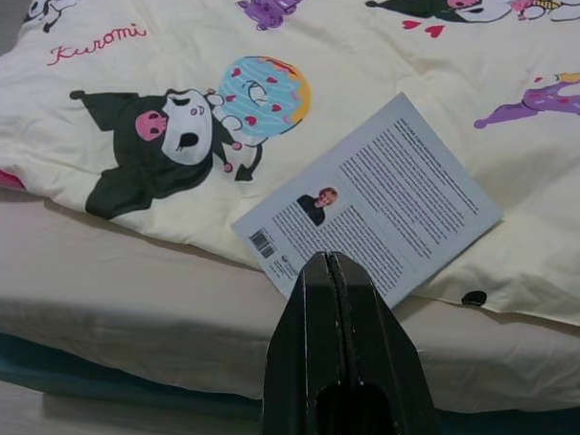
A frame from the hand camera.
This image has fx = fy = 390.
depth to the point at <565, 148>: 33.4 cm
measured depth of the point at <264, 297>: 37.2 cm
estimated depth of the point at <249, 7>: 56.4 cm
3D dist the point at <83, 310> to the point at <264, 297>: 18.4 cm
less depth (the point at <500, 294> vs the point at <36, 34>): The point at <500, 294>
